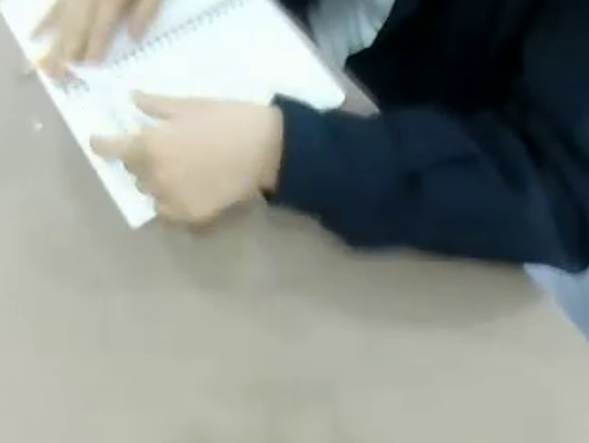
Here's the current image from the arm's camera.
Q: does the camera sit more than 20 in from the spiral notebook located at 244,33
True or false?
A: true
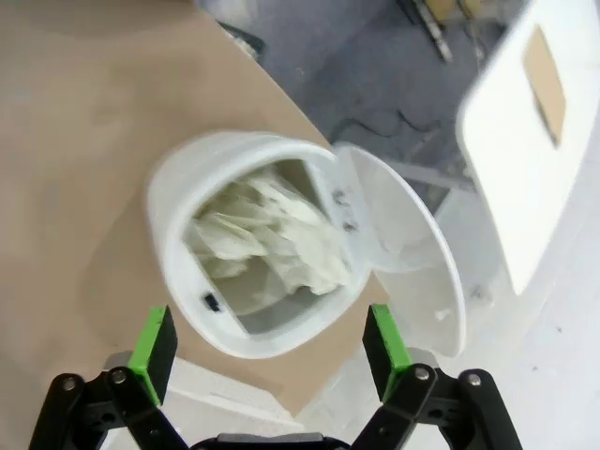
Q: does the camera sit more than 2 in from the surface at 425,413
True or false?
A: true
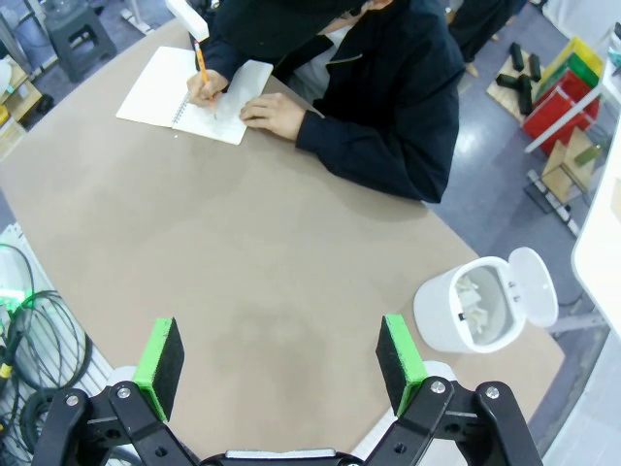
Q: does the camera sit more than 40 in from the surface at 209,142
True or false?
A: false
